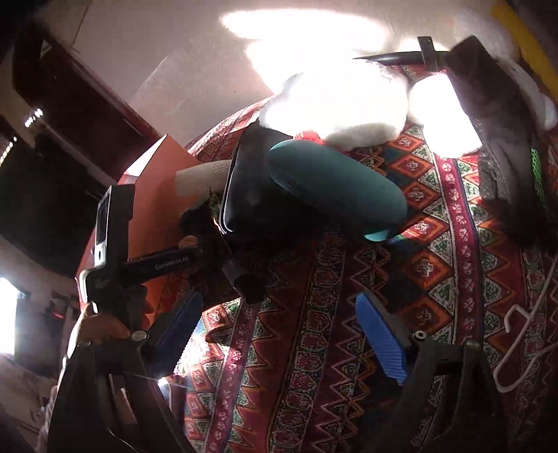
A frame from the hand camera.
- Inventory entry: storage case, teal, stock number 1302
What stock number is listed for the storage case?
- Stock number 1302
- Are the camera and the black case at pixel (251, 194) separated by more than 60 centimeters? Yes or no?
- no
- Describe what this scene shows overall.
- Assorted belongings are spread out in a sunlit room, including a teal rounded case, white fluffy-looking items, a dark garment and a hanger. A hand is holding a black device near an orange box-like object on the left. Black gripper fingers with blue pads reach in from the bottom.
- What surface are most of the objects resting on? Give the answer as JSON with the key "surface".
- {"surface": "patterned red cloth or rug"}
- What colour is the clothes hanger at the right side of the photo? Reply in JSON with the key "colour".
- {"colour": "white"}
